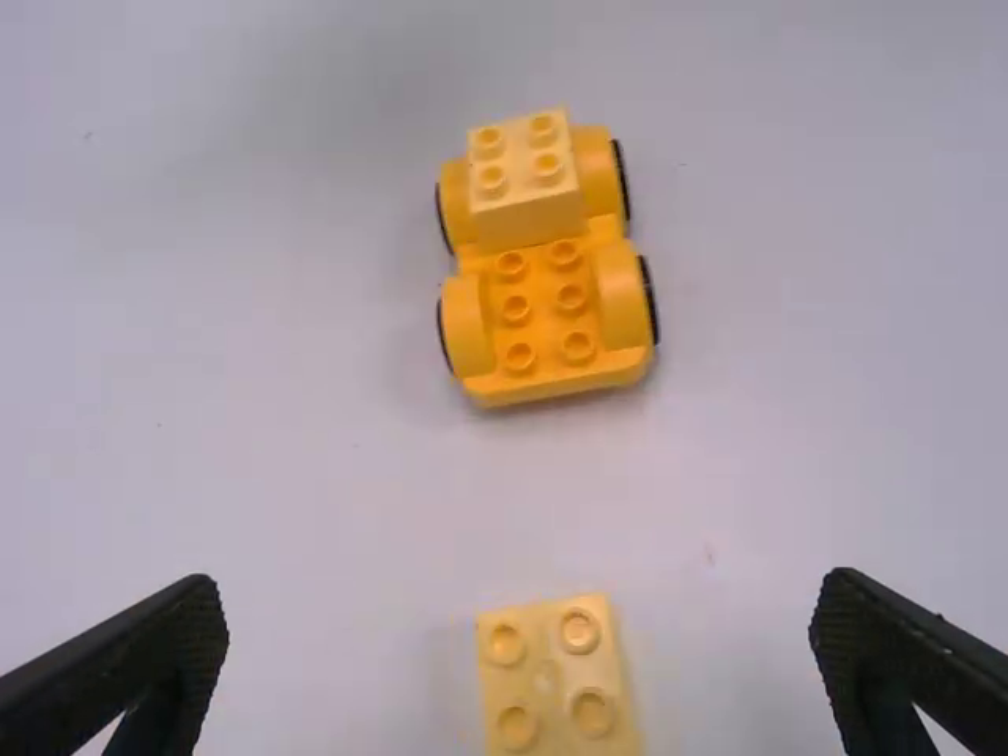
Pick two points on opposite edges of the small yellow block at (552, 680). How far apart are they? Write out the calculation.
Real size: about 3.2 cm
Endpoints: (482, 687), (625, 673)
Size in the image = sqrt((625 - 482)^2 + (687 - 673)^2) = 144 px
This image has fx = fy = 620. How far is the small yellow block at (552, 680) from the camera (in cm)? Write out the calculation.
Distance from the camera = focal length * real size / size in the image = 620 * 3.2 / 144 = 13.8 cm
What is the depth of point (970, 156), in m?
0.193
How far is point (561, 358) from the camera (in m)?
0.169
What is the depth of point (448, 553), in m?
0.173
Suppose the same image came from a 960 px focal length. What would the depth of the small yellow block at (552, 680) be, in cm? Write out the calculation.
Distance from the camera = focal length * real size / size in the image = 960 * 3.2 / 144 = 21.3 cm
